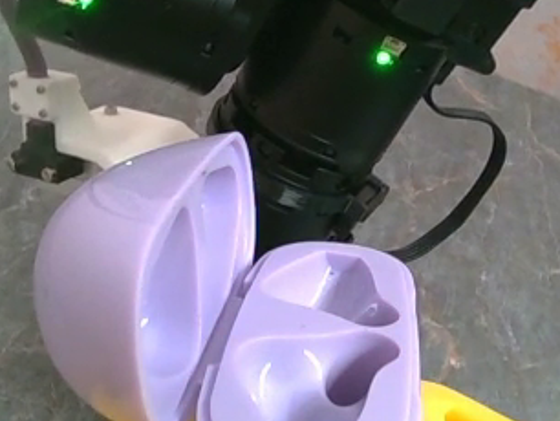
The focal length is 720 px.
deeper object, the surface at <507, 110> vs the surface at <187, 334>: The surface at <507, 110>.
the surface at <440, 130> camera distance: 553 mm.
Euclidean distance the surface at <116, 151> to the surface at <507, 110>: 417 mm.
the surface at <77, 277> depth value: 63 mm.
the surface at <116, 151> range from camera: 274 mm.
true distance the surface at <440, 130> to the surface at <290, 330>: 499 mm.
